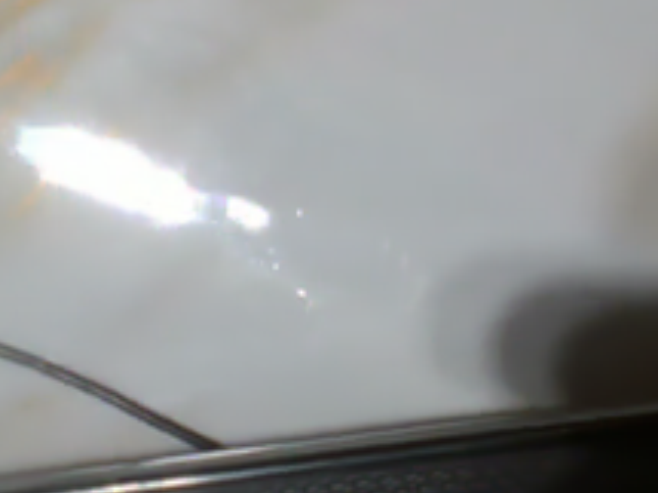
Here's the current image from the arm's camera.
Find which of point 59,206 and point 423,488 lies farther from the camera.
Of point 59,206 and point 423,488, the one sitting further away is point 59,206.

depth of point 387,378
The z-distance from the camera to point 387,378 is 10.7 in.

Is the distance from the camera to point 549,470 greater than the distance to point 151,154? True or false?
false

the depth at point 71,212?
As far as I can tell, point 71,212 is 10.7 in from the camera.

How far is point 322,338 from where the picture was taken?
The camera depth at point 322,338 is 10.7 in.

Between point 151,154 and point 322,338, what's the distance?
A straight line from point 151,154 to point 322,338 would be 1.9 in long.

